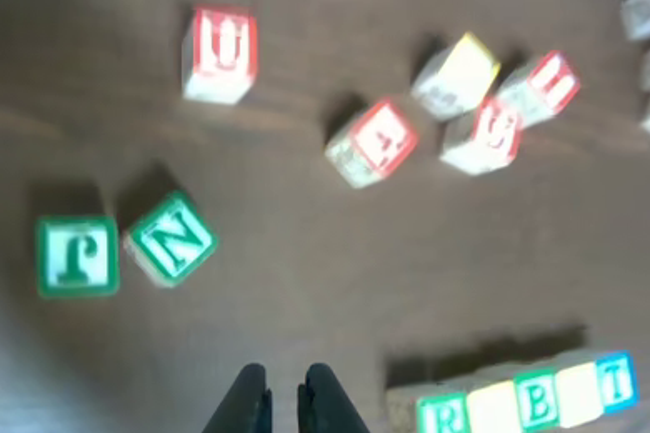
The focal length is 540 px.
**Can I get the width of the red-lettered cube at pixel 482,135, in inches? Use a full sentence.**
The width of the red-lettered cube at pixel 482,135 is 1.6 inches.

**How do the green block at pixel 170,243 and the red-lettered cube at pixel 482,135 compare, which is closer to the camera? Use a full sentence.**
Comparing the green block at pixel 170,243 and the red-lettered cube at pixel 482,135, the smaller distance from the camera belongs to the green block.

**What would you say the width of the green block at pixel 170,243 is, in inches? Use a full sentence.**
The real-world width of the green block at pixel 170,243 is close to 1.2 inches.

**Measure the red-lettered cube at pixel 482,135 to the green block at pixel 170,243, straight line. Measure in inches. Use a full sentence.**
The distance from the red-lettered cube at pixel 482,135 to the green block at pixel 170,243 is 7.3 inches.

